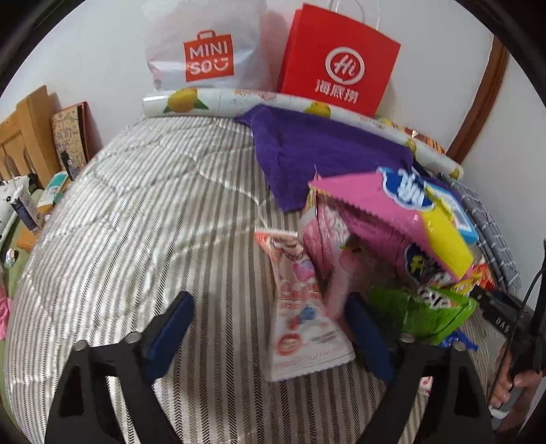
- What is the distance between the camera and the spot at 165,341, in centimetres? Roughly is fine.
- About 7 centimetres.
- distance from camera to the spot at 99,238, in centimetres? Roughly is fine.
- About 14 centimetres.
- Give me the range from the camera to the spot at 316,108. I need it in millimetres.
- About 326 millimetres.
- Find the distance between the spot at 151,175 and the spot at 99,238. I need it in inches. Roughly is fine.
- About 4 inches.
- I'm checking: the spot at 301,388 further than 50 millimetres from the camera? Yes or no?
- Yes.
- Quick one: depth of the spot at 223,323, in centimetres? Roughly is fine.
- About 12 centimetres.
